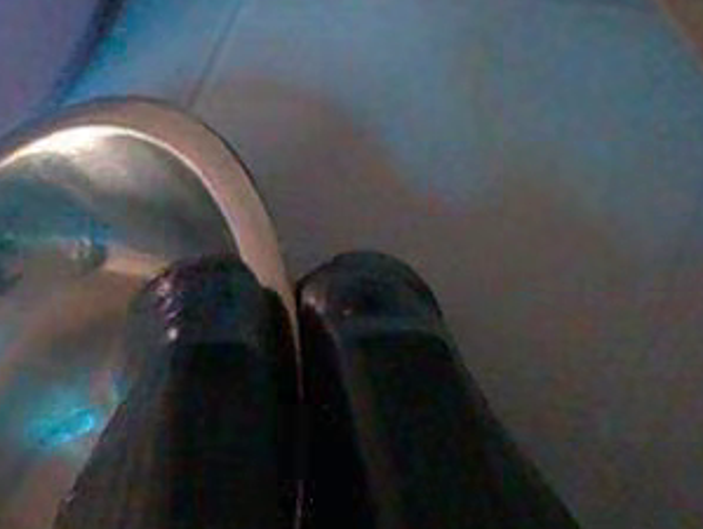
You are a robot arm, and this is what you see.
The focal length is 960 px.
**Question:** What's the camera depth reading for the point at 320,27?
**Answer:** around 15.9cm

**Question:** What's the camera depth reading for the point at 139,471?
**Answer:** around 6.6cm

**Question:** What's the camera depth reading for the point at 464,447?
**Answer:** around 7.2cm

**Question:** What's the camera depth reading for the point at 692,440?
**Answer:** around 9.7cm

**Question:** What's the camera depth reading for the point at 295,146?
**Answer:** around 15.0cm

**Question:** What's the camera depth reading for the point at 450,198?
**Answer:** around 12.9cm

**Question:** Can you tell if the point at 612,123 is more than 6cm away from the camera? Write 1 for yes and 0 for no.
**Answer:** 1

